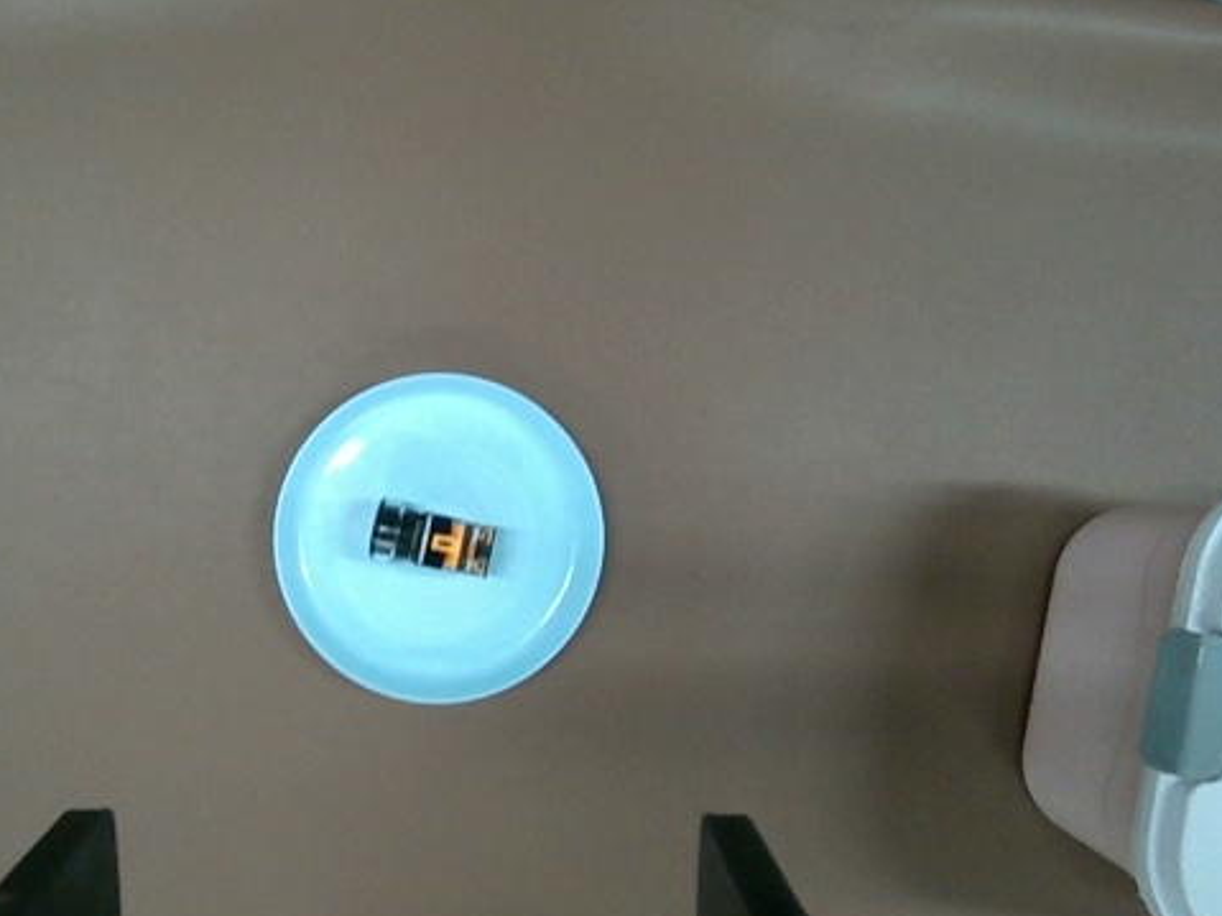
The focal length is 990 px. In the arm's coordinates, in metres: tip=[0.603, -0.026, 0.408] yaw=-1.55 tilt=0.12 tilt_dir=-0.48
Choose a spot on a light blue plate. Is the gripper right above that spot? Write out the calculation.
Light blue plate: at (447, 445)
Going straight down, the gripper lands at: (414, 614)
Offset right in the picture ≈ 0.021 m
Offset up in the picture ≈ 0.097 m
Picture right, in the arm's axes = (cos(yaw), sin(yaw)) = (cos(-1.55), sin(-1.55)) = (0.021, -1.000)
Picture up, in the arm's axes = (-sin(yaw), cos(yaw)) = (1.000, 0.021)
Move = offset right × picture right + offset up × picture up = 0.021 × (0.021, -1.000) + 0.097 × (1.000, 0.021) = (0.097, -0.019) m
New position = tip + move = (0.603, -0.026) + (0.097, -0.019) = (0.700, -0.045) m
Distance to move = √(0.097² + (-0.019)²) = 0.099 m
Lined up (within 0.02 m)? 0.099 ≥ 0.02, so no
